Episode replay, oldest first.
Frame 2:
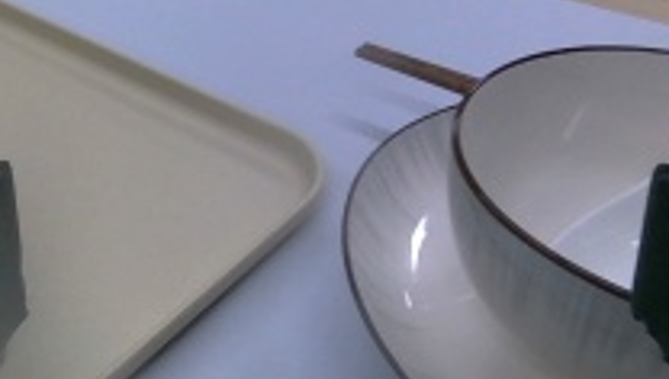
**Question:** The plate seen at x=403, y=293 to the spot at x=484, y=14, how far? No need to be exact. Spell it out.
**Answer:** nine inches

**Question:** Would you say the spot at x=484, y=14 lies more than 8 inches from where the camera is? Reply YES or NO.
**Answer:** YES

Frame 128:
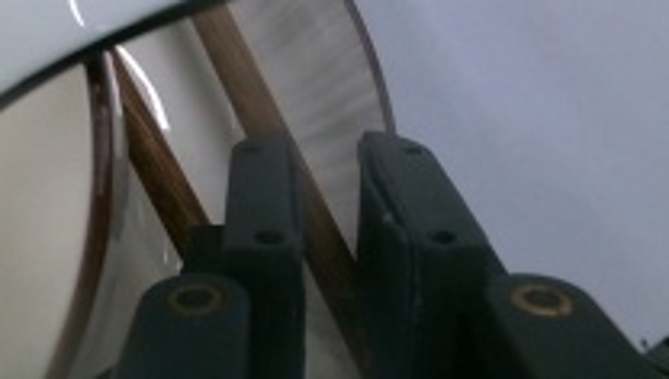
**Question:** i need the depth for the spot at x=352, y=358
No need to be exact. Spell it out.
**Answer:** four inches

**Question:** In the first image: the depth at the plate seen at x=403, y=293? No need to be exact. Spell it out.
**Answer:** eight inches

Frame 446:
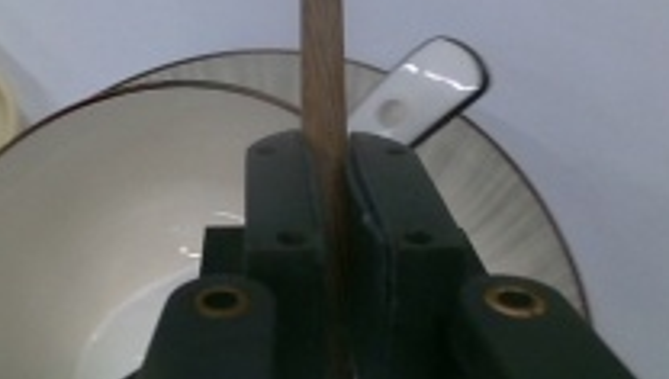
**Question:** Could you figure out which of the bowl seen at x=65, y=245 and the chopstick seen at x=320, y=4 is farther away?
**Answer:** the bowl

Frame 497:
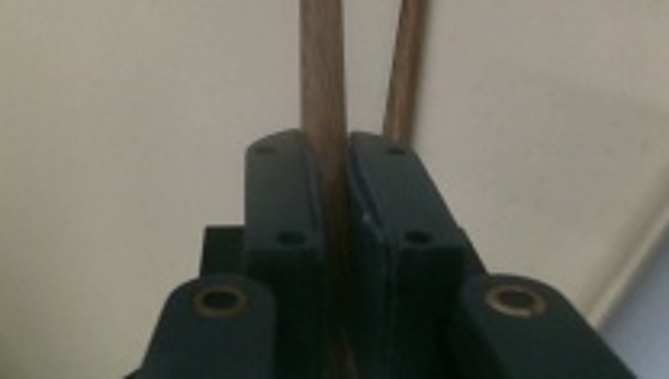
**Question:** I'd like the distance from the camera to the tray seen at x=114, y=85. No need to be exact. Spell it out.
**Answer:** nine inches

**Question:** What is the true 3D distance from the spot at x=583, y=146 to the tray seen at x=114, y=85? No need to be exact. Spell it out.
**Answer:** six inches

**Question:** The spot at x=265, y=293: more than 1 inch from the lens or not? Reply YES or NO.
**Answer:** YES

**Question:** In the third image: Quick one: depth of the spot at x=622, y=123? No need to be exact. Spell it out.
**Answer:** nine inches

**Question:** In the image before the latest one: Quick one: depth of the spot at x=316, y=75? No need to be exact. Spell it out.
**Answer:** five inches

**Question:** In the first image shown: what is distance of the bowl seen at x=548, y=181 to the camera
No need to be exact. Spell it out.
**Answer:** nine inches

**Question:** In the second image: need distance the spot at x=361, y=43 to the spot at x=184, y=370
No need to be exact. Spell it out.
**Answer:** three inches

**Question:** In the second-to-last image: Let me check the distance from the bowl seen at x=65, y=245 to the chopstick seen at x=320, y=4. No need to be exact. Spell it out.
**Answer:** four inches

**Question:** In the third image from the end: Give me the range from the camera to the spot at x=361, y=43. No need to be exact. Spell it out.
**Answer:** five inches

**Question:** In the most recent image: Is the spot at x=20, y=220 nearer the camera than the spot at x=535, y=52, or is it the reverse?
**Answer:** the spot at x=535, y=52

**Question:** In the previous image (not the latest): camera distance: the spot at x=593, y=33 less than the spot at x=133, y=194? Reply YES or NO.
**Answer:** NO

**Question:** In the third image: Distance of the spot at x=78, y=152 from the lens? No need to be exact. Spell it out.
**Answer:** seven inches

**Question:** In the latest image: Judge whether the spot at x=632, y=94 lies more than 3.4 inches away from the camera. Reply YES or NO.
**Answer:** YES

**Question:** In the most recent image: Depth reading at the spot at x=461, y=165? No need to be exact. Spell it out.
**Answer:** seven inches

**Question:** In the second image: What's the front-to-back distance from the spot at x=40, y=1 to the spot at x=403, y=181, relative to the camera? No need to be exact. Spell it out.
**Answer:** one inch

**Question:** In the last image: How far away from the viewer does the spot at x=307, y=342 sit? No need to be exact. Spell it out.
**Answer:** three inches

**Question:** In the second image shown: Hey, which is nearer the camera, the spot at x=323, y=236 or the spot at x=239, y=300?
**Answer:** the spot at x=239, y=300

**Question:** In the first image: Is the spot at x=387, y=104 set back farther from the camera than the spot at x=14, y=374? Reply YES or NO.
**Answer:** YES

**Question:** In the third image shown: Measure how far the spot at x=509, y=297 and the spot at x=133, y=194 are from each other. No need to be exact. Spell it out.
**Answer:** five inches

